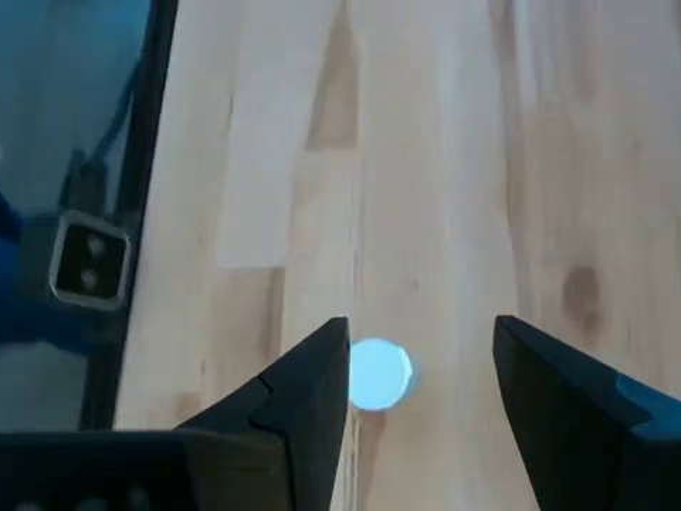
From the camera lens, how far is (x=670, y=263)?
0.687ft

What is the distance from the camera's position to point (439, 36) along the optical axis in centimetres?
27.5

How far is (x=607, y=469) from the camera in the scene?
0.059m

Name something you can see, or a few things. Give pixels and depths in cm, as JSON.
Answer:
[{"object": "white cap", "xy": [379, 375], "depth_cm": 17.5}, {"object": "bench", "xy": [603, 169], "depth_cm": 22.9}]

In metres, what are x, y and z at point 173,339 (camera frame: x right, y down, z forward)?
(-0.093, 0.048, 0.269)

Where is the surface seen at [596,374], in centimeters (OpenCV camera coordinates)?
(4.2, 1.9, 7.1)

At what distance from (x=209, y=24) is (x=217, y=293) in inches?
7.44

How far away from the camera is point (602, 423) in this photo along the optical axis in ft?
0.195

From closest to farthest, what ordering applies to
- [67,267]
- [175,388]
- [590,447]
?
[590,447], [67,267], [175,388]

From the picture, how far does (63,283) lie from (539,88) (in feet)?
0.887

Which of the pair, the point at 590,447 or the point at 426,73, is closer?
the point at 590,447

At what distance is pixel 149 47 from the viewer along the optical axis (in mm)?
333

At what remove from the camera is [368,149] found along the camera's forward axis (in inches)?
10.54

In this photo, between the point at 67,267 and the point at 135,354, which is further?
the point at 135,354

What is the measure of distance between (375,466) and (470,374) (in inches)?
2.55

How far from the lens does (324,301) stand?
0.824ft

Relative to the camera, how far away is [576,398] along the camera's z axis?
0.066m

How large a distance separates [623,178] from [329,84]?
0.582 feet
